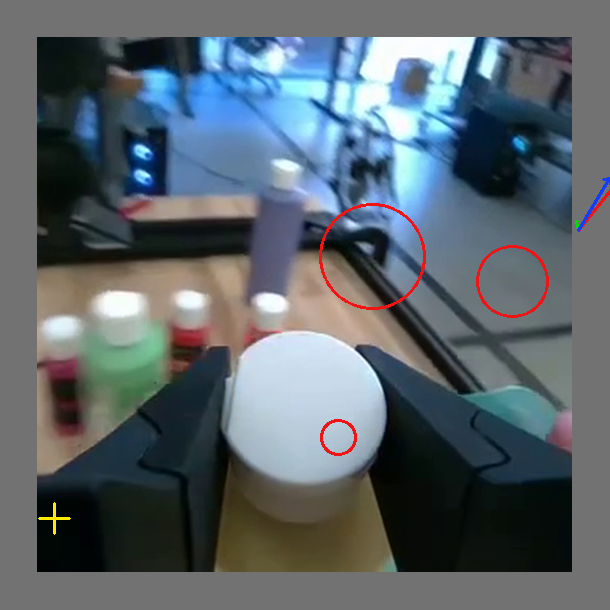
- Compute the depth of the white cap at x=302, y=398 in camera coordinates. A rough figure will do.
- 0.09 m.
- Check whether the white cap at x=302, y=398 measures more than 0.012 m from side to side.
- Yes.
